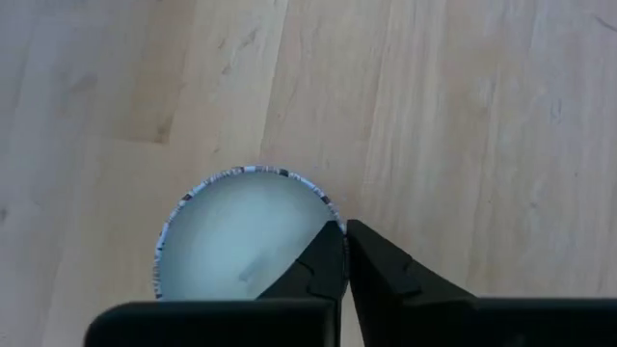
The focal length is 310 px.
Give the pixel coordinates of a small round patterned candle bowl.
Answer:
(241, 240)

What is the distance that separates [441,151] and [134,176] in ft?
0.465

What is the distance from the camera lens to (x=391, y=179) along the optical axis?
13.1cm

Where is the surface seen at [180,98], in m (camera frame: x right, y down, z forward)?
(-0.063, -0.038, 0.150)

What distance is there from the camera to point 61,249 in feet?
0.505

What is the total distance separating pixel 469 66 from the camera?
0.427 feet

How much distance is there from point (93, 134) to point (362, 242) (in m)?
0.149

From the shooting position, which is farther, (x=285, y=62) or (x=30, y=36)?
(x=30, y=36)

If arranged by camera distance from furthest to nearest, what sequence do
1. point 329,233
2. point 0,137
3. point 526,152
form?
1. point 0,137
2. point 526,152
3. point 329,233

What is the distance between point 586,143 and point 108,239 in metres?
0.213

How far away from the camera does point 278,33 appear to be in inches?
5.71

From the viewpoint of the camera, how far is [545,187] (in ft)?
0.399

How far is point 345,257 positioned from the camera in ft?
0.300

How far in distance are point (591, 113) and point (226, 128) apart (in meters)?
0.152

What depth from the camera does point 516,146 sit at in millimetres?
124

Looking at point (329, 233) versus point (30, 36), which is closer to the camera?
point (329, 233)

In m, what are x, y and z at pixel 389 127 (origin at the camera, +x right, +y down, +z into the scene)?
(0.034, -0.021, 0.133)

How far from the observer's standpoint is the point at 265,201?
0.110m
